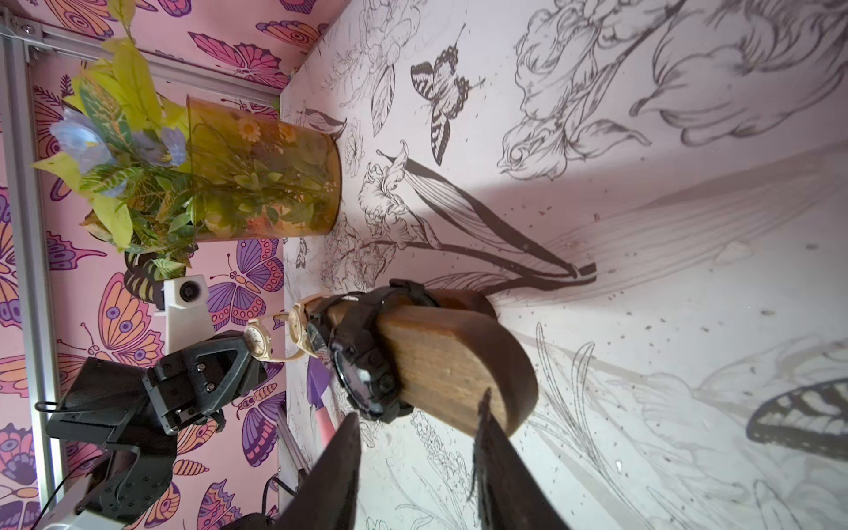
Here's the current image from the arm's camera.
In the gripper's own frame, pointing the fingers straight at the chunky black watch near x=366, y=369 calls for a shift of 0.027 m to the left and 0.029 m down.
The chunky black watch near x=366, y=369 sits 0.155 m from the camera.
